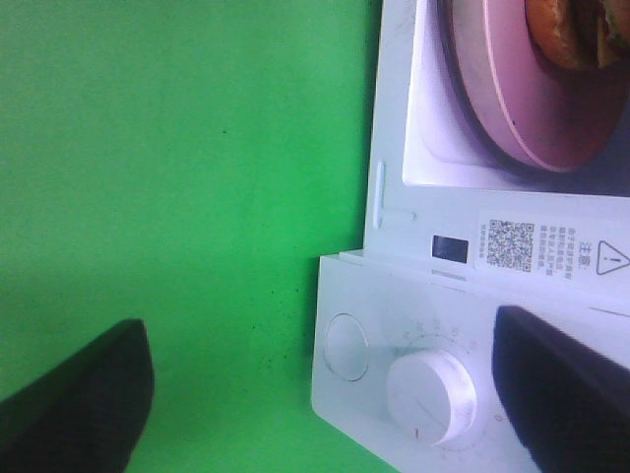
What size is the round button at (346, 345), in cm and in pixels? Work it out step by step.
True size ~ 3.6 cm
Edges: (346, 313), (346, 380)
Size in the image = 380 - 313 = 67 px
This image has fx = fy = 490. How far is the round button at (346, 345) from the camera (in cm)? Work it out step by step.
Depth = focal length * true size / size in the image = 490 * 3.6 / 67 = 26.3 cm
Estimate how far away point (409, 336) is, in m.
0.235
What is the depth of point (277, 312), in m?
0.295
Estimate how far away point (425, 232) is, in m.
0.266
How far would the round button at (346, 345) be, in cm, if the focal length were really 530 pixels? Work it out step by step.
Depth = focal length * true size / size in the image = 530 * 3.6 / 67 = 28.5 cm
